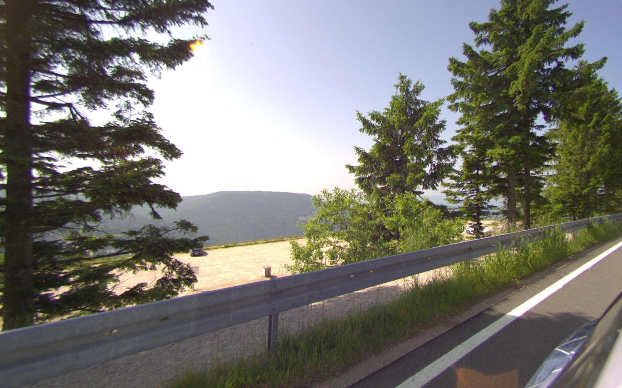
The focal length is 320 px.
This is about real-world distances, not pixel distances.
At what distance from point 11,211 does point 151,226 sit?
7.91ft

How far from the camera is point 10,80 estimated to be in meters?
4.86

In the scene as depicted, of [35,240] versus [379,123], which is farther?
[379,123]

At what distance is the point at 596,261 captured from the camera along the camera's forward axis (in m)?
7.30

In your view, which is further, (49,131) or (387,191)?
(387,191)

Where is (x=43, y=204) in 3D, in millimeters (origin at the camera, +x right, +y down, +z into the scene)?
(-5146, 272, 6283)

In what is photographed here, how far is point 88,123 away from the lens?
22.8 ft

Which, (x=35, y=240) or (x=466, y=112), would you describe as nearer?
(x=35, y=240)

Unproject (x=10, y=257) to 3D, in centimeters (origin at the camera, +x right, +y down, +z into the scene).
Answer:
(-483, 106, 523)

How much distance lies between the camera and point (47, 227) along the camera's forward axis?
6225mm

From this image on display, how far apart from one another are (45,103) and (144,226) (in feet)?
9.45

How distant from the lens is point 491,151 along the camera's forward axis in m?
16.2

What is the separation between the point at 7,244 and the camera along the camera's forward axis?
454 cm

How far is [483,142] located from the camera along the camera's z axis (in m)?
17.4

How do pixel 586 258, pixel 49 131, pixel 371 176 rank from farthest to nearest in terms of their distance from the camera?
pixel 371 176 → pixel 586 258 → pixel 49 131

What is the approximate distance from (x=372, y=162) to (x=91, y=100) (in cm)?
889

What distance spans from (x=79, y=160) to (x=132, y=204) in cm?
341

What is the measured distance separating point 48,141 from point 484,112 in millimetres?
19503

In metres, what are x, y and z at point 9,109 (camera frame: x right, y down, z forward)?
(-4.73, -1.24, 5.11)

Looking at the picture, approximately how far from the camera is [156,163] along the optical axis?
792cm

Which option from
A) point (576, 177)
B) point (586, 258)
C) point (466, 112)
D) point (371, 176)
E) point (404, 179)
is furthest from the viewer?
point (576, 177)

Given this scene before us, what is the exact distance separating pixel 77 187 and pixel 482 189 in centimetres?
1828

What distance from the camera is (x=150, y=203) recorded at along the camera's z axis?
17.4ft
